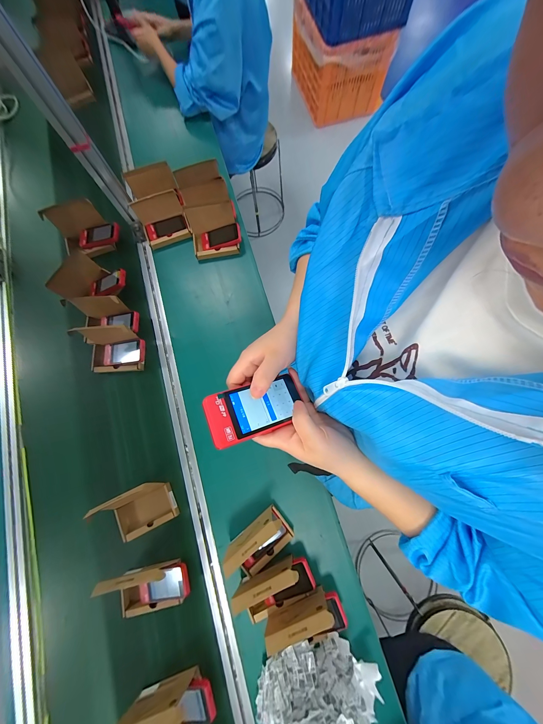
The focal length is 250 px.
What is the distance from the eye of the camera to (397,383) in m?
0.20

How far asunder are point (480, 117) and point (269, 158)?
141.3 cm

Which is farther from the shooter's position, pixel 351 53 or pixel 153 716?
pixel 351 53

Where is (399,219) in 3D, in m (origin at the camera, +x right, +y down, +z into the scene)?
(0.093, -0.104, 0.185)

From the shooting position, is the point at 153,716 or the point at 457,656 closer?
the point at 153,716

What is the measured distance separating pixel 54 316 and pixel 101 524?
93.3 centimetres

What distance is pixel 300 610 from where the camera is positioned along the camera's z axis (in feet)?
1.71

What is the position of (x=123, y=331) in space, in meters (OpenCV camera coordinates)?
(-0.394, -0.080, 0.676)

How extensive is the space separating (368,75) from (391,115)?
96.05 inches

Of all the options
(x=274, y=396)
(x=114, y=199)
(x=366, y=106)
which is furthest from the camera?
(x=366, y=106)

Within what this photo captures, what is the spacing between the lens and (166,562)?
1.983 ft

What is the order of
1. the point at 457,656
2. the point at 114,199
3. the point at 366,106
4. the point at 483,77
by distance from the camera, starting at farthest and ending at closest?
the point at 366,106, the point at 114,199, the point at 457,656, the point at 483,77

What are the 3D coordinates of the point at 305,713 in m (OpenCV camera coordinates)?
(0.058, 0.601, 0.435)

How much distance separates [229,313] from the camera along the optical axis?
757 mm

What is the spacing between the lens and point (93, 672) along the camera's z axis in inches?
25.95

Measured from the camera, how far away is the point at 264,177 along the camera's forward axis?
5.085 feet

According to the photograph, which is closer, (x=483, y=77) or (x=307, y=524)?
(x=483, y=77)

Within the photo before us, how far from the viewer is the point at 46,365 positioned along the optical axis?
3.538 ft

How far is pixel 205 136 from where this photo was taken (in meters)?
1.10

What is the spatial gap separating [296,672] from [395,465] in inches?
21.24

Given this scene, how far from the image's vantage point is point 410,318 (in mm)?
233

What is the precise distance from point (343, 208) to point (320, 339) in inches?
5.11

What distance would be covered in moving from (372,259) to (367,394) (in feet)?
0.40
